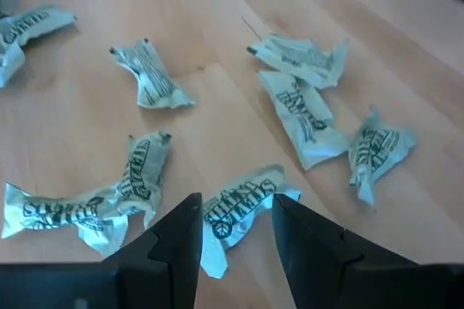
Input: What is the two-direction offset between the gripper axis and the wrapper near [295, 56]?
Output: The sideways and vertical offset from the gripper's axis to the wrapper near [295, 56] is 1.5 inches right and 2.2 inches up.
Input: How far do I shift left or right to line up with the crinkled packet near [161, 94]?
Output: From here, 1.5 inches left.
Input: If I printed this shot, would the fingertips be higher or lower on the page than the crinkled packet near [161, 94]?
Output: In the shot, the fingertips appear lower than the crinkled packet near [161, 94].
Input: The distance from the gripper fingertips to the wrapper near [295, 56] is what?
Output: I estimate 4.1 inches.
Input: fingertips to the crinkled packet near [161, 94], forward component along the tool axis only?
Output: That'd be 2.2 inches.
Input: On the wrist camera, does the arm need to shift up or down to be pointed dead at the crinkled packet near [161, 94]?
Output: Head up to aim at the crinkled packet near [161, 94].
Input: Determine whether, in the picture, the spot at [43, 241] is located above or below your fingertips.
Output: The spot at [43, 241] appears below the fingertips in the picture.
